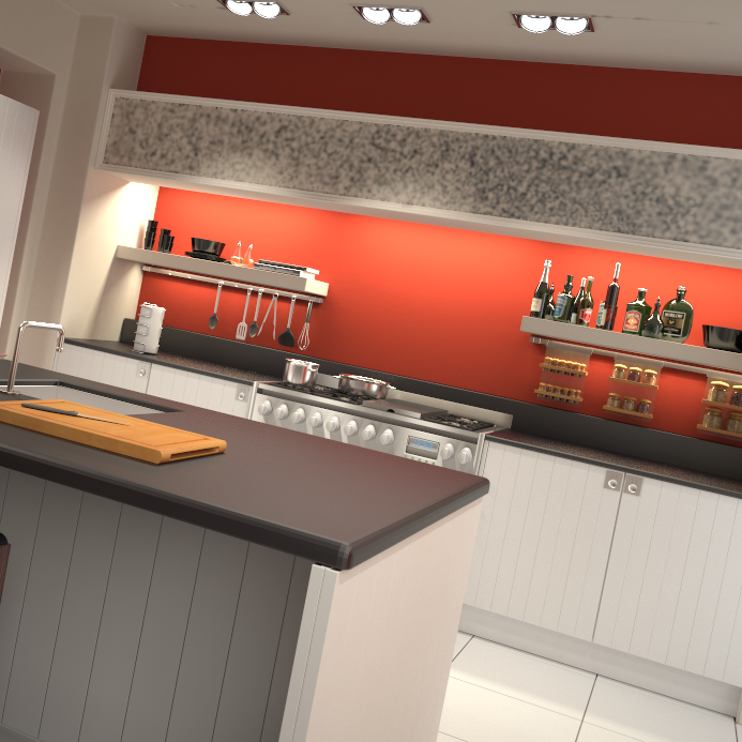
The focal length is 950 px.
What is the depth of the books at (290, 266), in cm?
593.8
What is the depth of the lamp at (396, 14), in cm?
475.4
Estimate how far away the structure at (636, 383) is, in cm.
520.0
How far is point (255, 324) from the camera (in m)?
6.160
